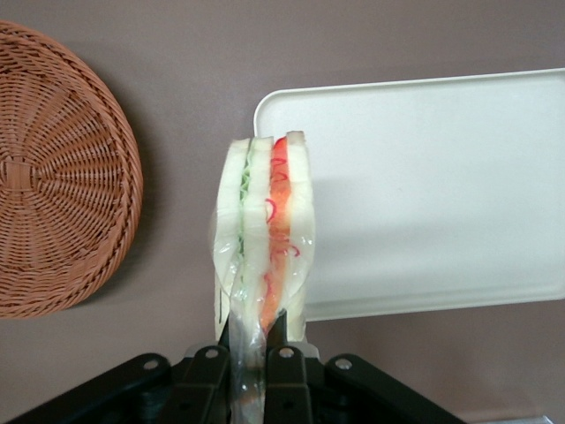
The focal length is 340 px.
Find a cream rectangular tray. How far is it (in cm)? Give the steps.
Position in the image: (438, 174)
Opposite edges: (408, 81), (425, 309)
Apparent size = √((425 - 408)² + (309 - 81)²) = 229 px
Real size ≈ 26.9 cm
Distance = focal length × real size / apparent size = 340 × 26.9 / 229 = 39.9 cm
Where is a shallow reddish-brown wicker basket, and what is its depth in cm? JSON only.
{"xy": [71, 181], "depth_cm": 37.7}
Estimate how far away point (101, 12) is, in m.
0.36
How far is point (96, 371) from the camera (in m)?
0.42
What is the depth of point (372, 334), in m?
0.42
